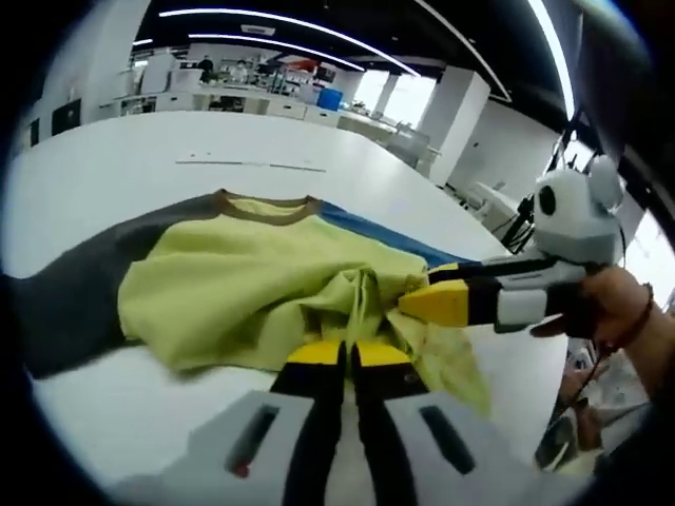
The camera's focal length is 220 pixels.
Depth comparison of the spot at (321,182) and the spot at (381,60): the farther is the spot at (381,60).
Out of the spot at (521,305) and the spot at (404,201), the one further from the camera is the spot at (404,201).
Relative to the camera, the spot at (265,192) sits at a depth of 297 mm.
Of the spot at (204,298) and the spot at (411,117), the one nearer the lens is the spot at (204,298).
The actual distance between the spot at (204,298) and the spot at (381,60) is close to 7475 mm.
